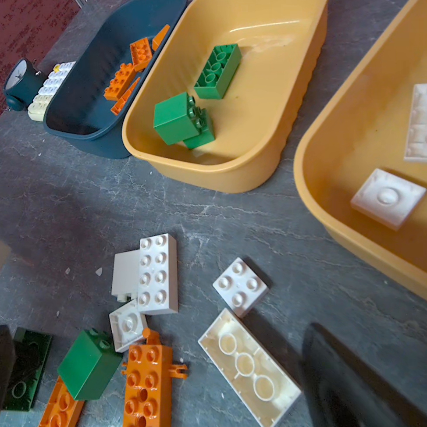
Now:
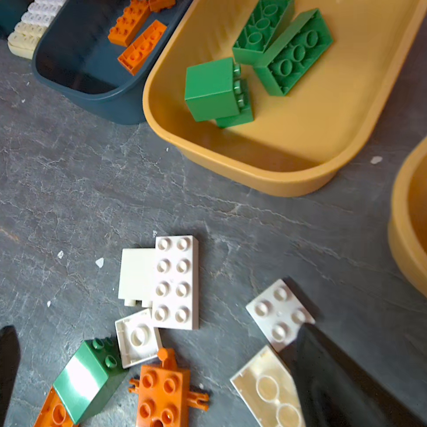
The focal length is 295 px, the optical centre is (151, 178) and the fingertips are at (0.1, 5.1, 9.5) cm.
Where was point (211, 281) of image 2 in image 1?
[187, 271]
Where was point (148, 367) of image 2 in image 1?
[134, 344]
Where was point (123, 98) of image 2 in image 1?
[110, 134]
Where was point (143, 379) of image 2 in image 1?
[130, 355]
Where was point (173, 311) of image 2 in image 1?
[153, 295]
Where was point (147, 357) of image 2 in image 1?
[134, 339]
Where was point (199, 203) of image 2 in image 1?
[176, 210]
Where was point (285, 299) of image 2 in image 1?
[242, 272]
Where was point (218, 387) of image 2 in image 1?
[195, 358]
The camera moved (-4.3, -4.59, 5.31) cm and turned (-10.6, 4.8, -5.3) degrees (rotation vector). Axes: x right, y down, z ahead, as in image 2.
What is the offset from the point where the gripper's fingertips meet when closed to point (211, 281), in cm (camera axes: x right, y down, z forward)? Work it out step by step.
Same point in image 1: (187, 271)
Lens distortion: small
With the camera's turn undone = (187, 271) rotated by (10.6, -4.8, 5.3) degrees = (155, 215)
Parallax in y = 215 - 281 = -66 px
Pixels from centre = 215 - 178 = 37 px
Depth = (focal length * move down - pixels from centre * move ahead) / parallax = (295 * (-4.59) - 37 * 5.31) / (-66) = (-1354.05 - 196.47) / (-66) = -1550.52 / (-66) = 23.5 cm
Right of the camera ~ 4.8 cm
Down from the camera ~ 7.7 cm
From the fingertips = (right, down, depth) - fingertips = (4.8, 7.7, 23.5) - (0.1, 5.1, 9.5) = (4.7, 2.6, 14.0) cm
Is that point where the fingertips would close? no
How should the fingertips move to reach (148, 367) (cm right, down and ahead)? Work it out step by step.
Same point in image 1: (134, 344)
Lens distortion: small
With the camera's turn undone = (134, 344) rotated by (10.6, -4.8, 5.3) degrees = (100, 276)
Parallax in y = 276 - 367 = -91 px
Pixels from centre = 276 - 178 = 98 px
Depth = (focal length * move down - pixels from centre * move ahead) / parallax = (295 * (-4.59) - 98 * 5.31) / (-91) = (-1354.05 - 520.38) / (-91) = -1874.43 / (-91) = 20.6 cm
Right of the camera ~ -0.2 cm
Down from the camera ~ 12.4 cm
From the fingertips = (right, down, depth) - fingertips = (-0.2, 12.4, 20.6) - (0.1, 5.1, 9.5) = (-0.3, 7.3, 11.1) cm
Is that point where the fingertips would close? no
